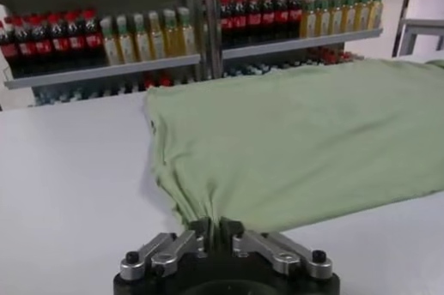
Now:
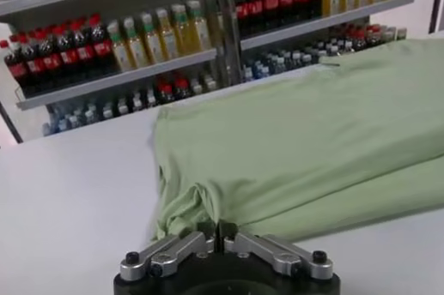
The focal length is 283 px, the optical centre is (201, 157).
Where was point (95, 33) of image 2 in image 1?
[88, 26]
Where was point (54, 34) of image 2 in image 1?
[48, 21]
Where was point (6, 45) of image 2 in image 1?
[0, 26]
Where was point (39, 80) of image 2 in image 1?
[29, 63]
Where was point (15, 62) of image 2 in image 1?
[8, 42]
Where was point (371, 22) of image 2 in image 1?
[344, 50]
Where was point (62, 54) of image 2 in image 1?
[54, 41]
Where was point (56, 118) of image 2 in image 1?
[41, 102]
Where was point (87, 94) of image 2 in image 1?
[74, 82]
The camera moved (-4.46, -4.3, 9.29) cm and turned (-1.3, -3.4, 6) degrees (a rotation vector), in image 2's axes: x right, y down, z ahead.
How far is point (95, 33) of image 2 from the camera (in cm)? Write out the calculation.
Match in image 1: (88, 26)
Lens distortion: small
Corrected for the turn = (88, 26) rotated by (1.3, 3.4, -6) degrees = (93, 33)
Disparity in x = 93 − 95 = -2 px, too small to triangulate
Estimated depth ≈ 116.5 cm
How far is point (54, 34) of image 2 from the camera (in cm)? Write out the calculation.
Match in image 1: (48, 21)
Lens distortion: small
Corrected for the turn = (48, 21) rotated by (1.3, 3.4, -6) degrees = (54, 33)
Disparity in y = 33 − 34 = -1 px, too small to triangulate
Estimated depth ≈ 115.0 cm
